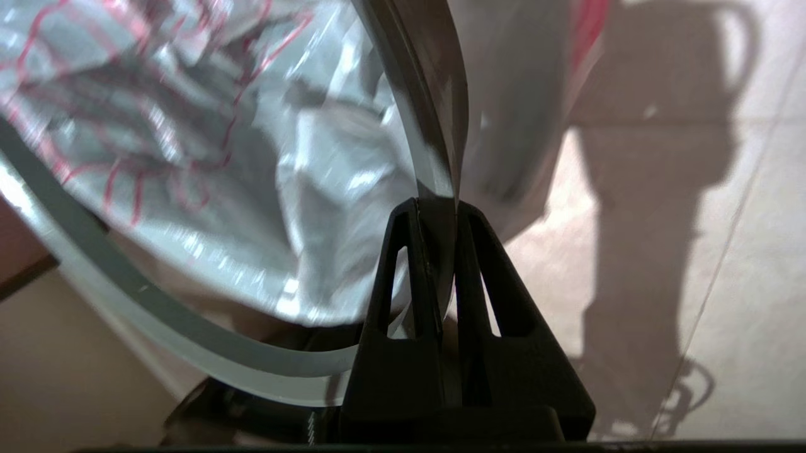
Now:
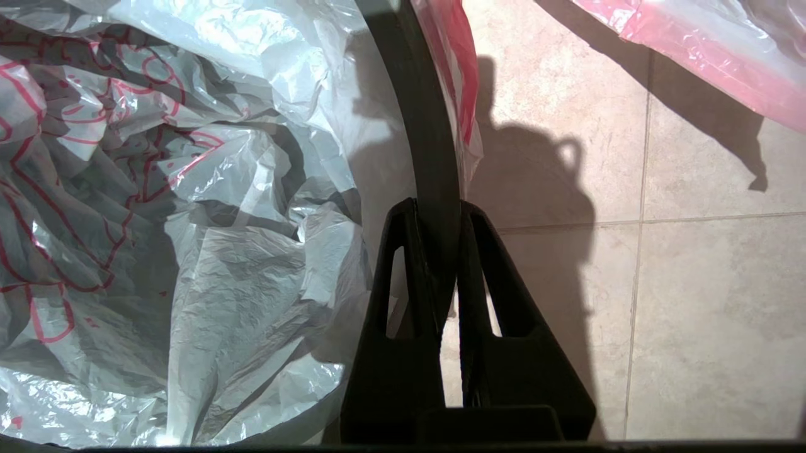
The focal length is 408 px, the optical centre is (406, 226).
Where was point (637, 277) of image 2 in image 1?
[752, 180]
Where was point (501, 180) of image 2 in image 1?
[614, 65]
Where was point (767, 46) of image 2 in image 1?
out of view
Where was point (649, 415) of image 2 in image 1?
[726, 315]
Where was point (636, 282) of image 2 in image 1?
[749, 185]
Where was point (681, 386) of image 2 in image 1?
[771, 293]
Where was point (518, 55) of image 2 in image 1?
out of view
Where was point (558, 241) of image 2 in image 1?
[668, 136]
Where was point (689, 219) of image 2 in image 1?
out of view
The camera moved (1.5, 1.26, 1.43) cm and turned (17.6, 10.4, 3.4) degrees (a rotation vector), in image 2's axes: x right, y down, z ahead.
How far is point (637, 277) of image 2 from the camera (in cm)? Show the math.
Same point in image 1: (752, 180)
Lens distortion: small
Corrected for the turn = (752, 180) rotated by (-17.6, -10.4, -3.4) degrees = (643, 288)
Disparity in y = 288 - 277 = 11 px
Pixels from centre = 288 - 226 = 62 px
Depth = (focal length * move down - pixels from centre * move ahead) / disparity = (408 * 1.26 - 62 * 1.43) / 11 = (514.08 - 88.66) / 11 = 425.42 / 11 = 38.7 cm
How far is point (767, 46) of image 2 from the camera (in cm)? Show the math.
Same point in image 1: out of view, so can't triangulate
Depth ~ 22.6 cm
